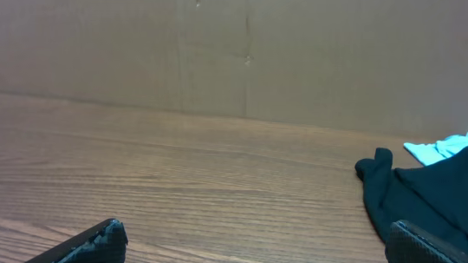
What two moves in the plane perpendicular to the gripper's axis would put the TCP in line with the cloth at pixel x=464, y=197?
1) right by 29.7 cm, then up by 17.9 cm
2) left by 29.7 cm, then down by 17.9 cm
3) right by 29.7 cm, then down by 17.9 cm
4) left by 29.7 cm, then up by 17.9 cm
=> 3)
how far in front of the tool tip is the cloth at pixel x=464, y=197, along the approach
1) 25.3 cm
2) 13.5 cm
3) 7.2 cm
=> 1)
